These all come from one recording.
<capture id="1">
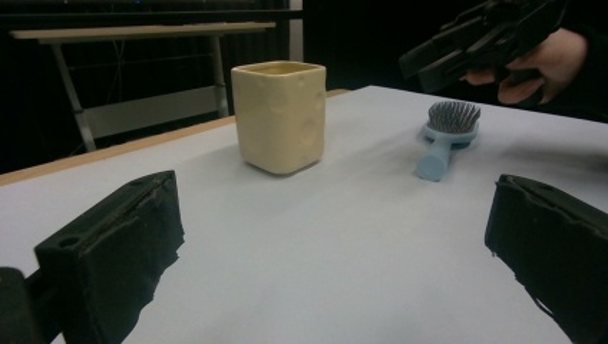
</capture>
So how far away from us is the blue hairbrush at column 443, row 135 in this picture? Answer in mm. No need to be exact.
407
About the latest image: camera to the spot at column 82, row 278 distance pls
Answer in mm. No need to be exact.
56
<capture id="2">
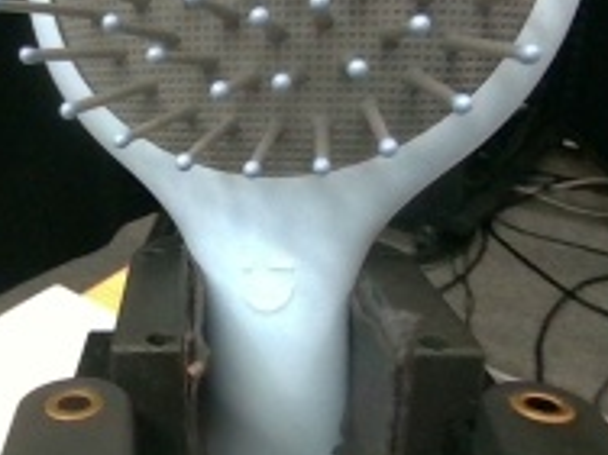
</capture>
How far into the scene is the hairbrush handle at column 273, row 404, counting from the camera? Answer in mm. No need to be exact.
86
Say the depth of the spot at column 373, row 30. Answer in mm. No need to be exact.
82
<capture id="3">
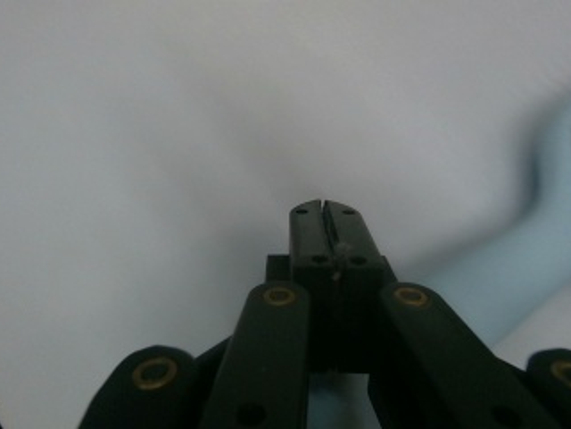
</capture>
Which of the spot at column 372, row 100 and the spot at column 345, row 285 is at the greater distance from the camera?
spot at column 372, row 100
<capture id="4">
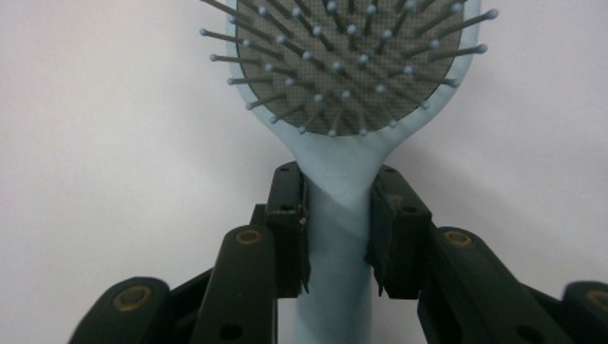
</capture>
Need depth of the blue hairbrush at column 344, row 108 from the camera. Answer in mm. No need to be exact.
81
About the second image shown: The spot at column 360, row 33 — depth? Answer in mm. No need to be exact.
82
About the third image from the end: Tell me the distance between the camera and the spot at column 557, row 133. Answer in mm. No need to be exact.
2106
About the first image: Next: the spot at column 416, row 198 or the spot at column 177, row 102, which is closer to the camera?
spot at column 416, row 198
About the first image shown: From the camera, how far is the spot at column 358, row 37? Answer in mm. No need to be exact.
1033
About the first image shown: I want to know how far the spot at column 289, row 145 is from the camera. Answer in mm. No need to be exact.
330
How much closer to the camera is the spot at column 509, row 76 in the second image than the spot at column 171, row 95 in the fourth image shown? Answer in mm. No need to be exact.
62
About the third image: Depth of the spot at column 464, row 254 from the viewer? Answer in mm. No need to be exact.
124
